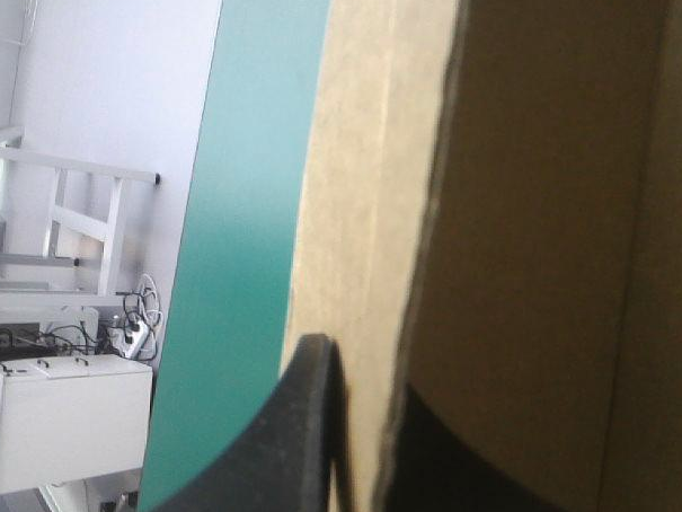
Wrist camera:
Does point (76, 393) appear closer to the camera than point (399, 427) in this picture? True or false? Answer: false
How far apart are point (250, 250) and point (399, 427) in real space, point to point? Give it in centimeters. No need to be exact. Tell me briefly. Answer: About 34 centimeters, straight-line.
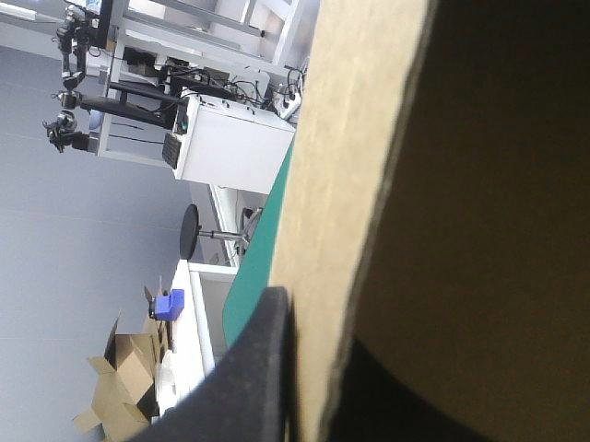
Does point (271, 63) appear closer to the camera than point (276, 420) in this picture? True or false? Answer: false
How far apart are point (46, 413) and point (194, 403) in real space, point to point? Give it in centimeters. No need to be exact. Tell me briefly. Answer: About 277 centimeters, straight-line.
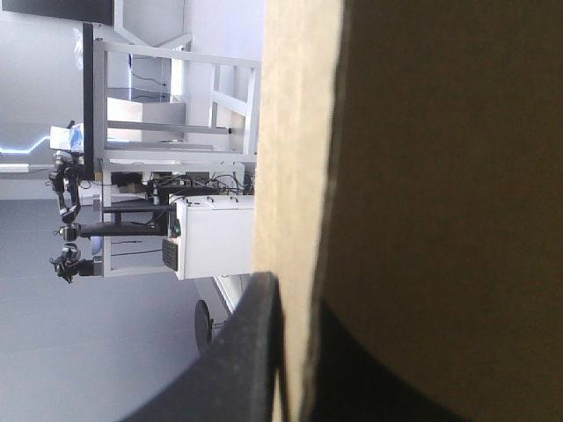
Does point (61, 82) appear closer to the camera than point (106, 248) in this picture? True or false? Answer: false
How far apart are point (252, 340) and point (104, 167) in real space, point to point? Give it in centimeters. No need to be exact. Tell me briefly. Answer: About 284 centimeters, straight-line.
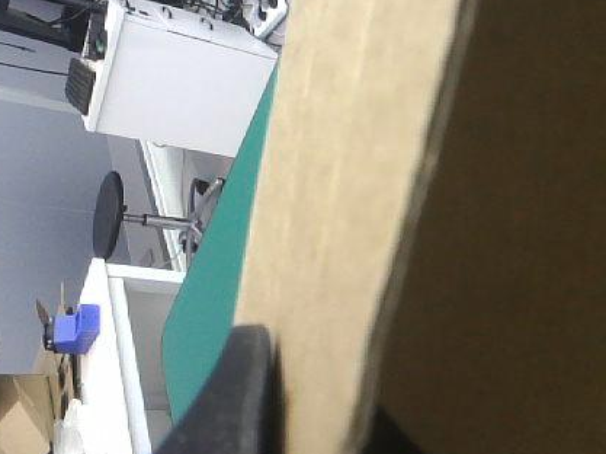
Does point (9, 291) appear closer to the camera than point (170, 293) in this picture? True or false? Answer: false
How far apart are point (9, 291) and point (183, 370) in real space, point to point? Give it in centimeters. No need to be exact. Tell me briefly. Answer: About 273 centimeters, straight-line.
